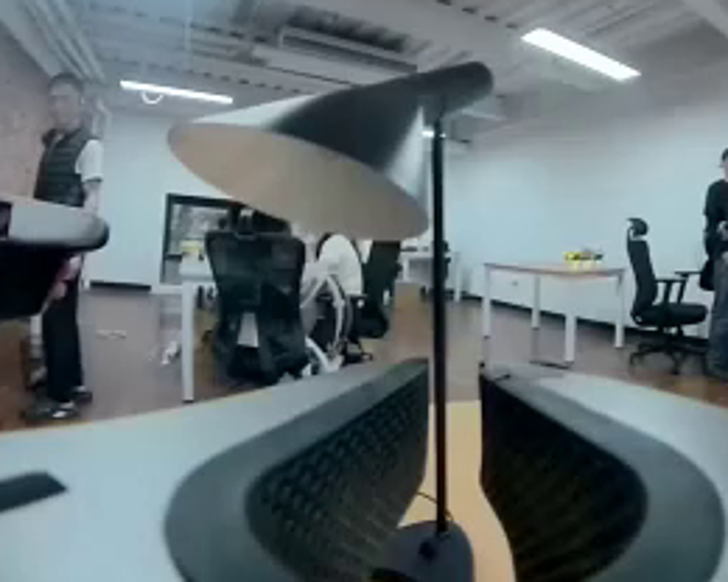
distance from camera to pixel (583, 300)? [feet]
13.2
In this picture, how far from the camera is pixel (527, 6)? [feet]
8.5
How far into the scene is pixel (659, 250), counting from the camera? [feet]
10.3
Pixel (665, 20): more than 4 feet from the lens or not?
Yes.
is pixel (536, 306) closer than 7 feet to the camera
No.
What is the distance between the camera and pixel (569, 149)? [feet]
12.7
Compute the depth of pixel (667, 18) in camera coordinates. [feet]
7.6
